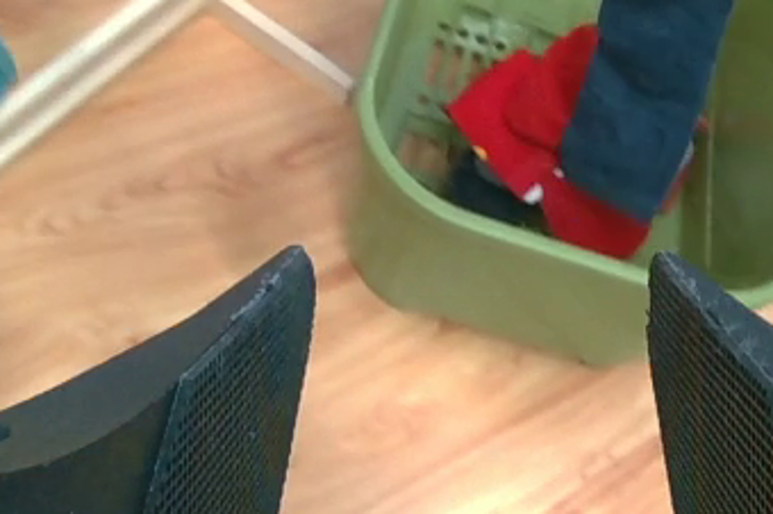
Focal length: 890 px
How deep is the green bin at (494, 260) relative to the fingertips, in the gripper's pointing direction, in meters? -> ~0.184 m
